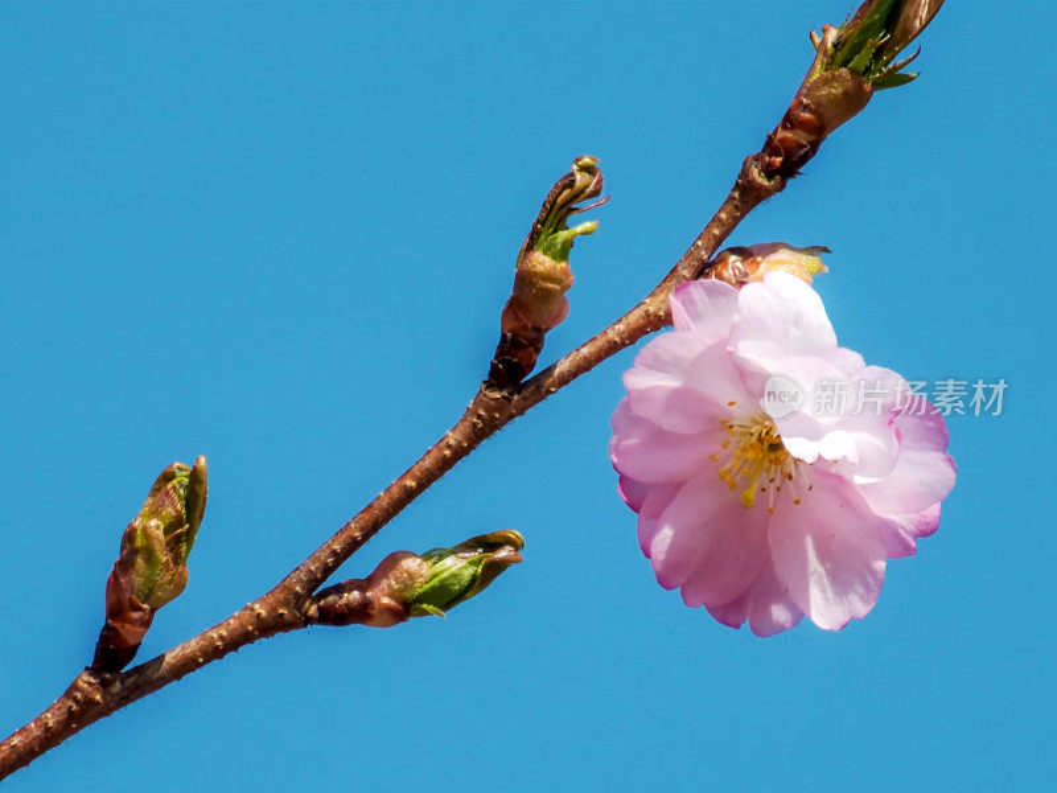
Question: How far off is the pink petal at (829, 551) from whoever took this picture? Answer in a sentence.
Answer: The camera sees the pink petal at (829, 551) at a depth of 18.5 centimeters.

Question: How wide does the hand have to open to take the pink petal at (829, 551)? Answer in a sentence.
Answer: Width-wise, the pink petal at (829, 551) comes in at 1.1 centimeters.

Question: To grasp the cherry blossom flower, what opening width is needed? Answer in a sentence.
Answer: Measured across, the cherry blossom flower comes to 3.7 centimeters.

